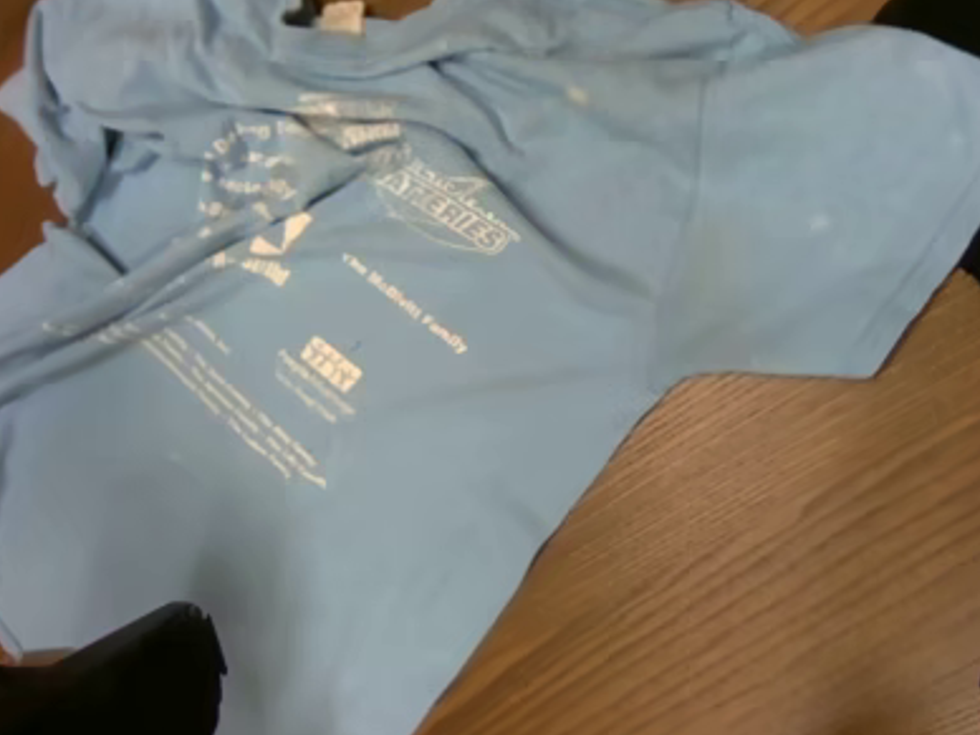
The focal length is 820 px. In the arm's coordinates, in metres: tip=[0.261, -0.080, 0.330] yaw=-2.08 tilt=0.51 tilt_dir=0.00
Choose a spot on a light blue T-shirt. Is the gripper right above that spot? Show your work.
Light blue T-shirt: pixel (526, 203)
Going straight down, the gripper lands at: (779, 426)
Error right in the image ≈ -0.141 m
Error up in the image ≈ 0.122 m
Image right, in the arm's axes = (cos(yaw), sin(yaw)) = (cos(-2.08), sin(-2.08)) = (-0.487, -0.873)
Image up, in the arm's axes = (-sin(yaw), cos(yaw)) = (0.873, -0.487)
Move = error right × image right + error up × image up = -0.141 × (-0.487, -0.873) + 0.122 × (0.873, -0.487) = (0.175, 0.064) m
Target = tip + move = (0.261, -0.080) + (0.175, 0.064) = (0.436, -0.016) m
Length of the move = √(0.175² + 0.064²) = 0.186 m
Lined up (within 0.02 m)? 0.186 ≥ 0.02, so no
